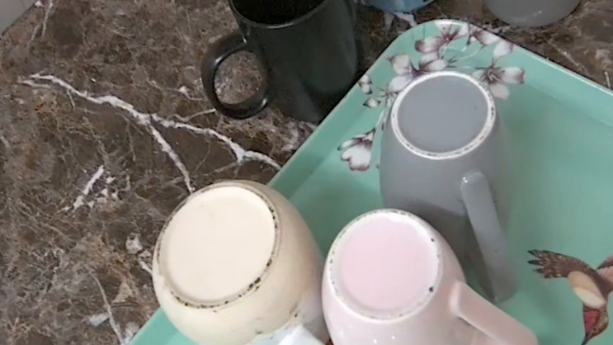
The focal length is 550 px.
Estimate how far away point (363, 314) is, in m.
0.242
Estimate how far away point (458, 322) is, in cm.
25.8
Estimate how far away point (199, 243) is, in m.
0.287
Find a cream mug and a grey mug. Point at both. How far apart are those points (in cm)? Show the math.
Cream mug: at (236, 262), depth ~ 27.7 cm
Grey mug: at (445, 141), depth ~ 27.4 cm
Offset in the image plane ~ 11.8 cm
Depth offset = 27.7 - 27.4 = 0.3 cm
Distance = sqrt(offset in the image plane**2 + depth offset**2) = sqrt(11.8**2 + 0.3**2) = 11.8 cm
